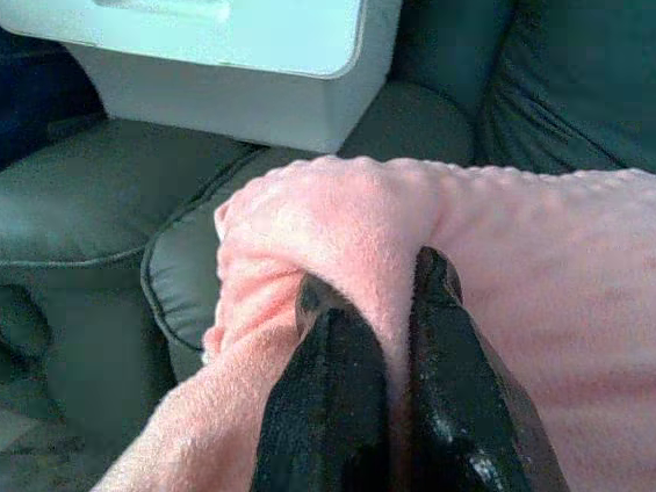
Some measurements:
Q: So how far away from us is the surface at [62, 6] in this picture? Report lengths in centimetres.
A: about 43.7cm
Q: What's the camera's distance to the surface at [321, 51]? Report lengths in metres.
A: about 0.395m
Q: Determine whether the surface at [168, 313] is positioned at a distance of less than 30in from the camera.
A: yes
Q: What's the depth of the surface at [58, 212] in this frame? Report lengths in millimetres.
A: about 422mm
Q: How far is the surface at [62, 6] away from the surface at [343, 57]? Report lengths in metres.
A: about 0.264m
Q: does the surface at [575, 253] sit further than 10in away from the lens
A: no
